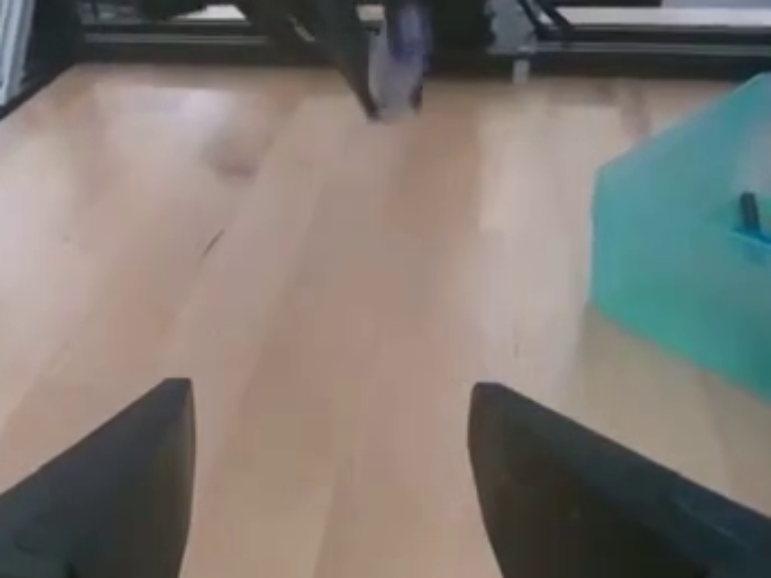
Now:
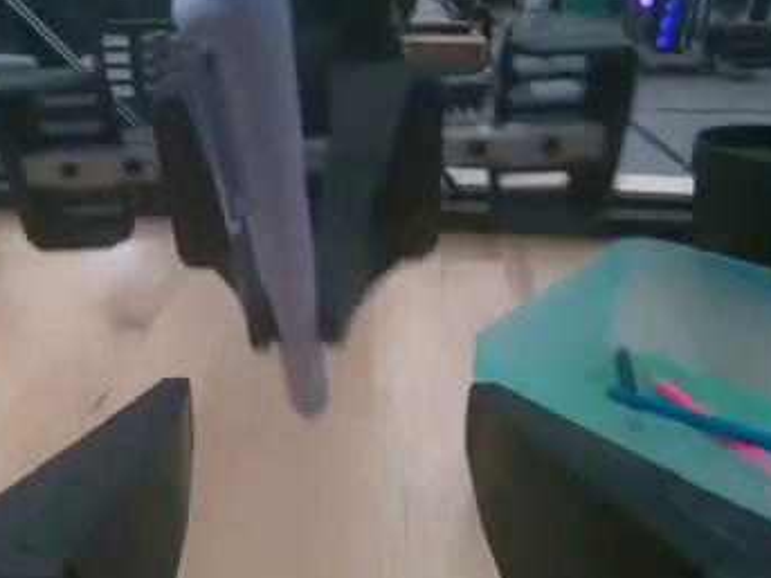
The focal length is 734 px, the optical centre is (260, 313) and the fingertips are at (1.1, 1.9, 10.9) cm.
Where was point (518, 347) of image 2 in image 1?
[638, 185]
